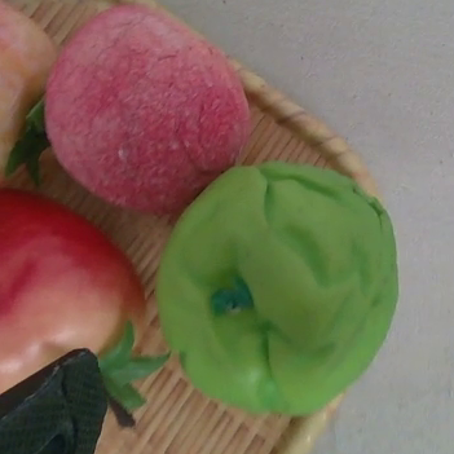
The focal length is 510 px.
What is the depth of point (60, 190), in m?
0.179
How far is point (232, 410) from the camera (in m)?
0.173
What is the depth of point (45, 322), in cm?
13.0
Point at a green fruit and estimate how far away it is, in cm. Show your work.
Position in the image: (277, 286)
Edge pixels: (277, 162), (277, 413)
Span in the image = 413 − 162 = 251 px
Actual span ≈ 6.5 cm
Distance from the camera = focal length × actual span / span in the image = 510 × 6.5 / 251 = 13.2 cm
